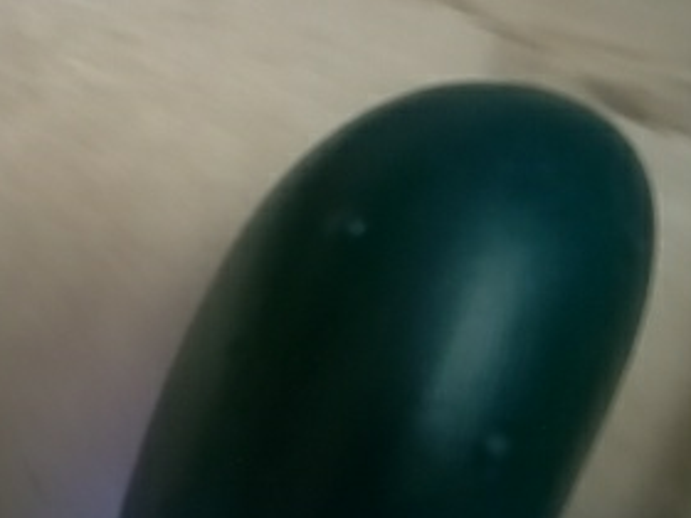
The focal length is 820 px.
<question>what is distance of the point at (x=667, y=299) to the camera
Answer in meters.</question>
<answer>0.079 meters</answer>
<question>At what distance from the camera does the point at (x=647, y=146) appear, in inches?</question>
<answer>3.1 inches</answer>
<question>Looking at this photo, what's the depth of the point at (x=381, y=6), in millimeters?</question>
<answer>74 millimeters</answer>
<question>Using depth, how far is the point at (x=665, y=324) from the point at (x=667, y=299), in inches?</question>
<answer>0.1 inches</answer>
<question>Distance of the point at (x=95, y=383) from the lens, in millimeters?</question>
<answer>68 millimeters</answer>
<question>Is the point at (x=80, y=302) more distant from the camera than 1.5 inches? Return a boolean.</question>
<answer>True</answer>
